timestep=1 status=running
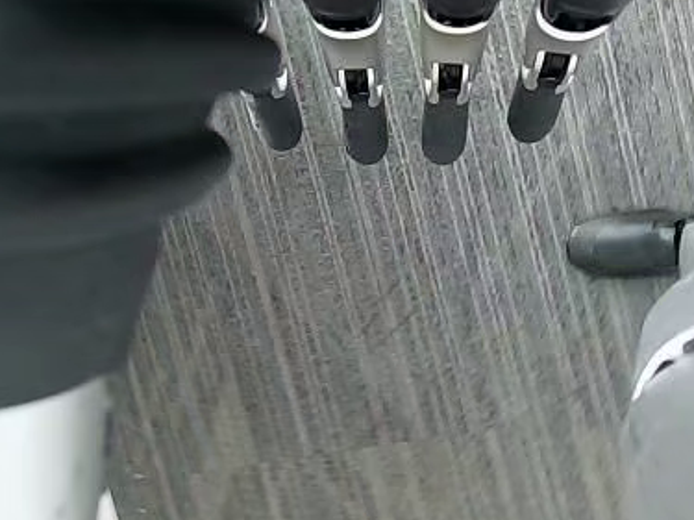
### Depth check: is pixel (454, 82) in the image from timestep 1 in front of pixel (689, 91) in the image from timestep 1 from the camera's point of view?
yes

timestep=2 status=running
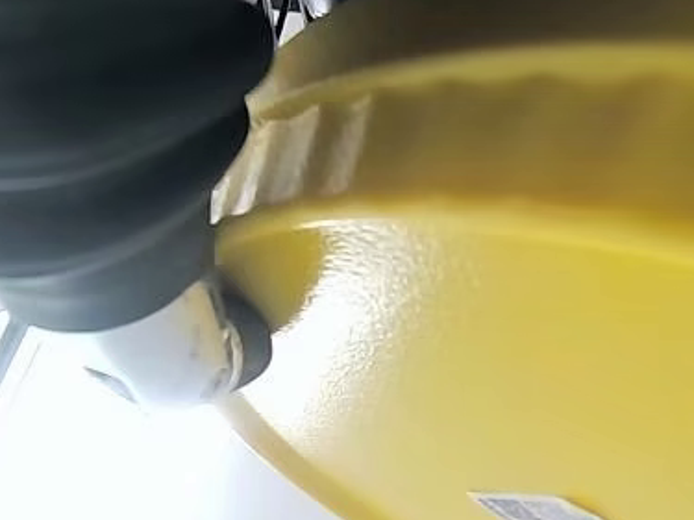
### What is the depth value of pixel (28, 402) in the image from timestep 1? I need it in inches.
2.7

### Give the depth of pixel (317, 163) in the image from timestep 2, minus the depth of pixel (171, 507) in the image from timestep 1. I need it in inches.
-30.0

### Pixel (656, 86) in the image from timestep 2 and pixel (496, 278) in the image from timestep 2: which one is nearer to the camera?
pixel (656, 86) in the image from timestep 2

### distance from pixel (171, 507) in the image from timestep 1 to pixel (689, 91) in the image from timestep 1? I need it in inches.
32.3

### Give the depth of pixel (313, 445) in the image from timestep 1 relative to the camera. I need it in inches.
30.0

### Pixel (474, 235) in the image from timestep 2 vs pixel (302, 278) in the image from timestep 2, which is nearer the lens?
pixel (474, 235) in the image from timestep 2

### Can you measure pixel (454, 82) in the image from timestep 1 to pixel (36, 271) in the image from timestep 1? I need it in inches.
5.0

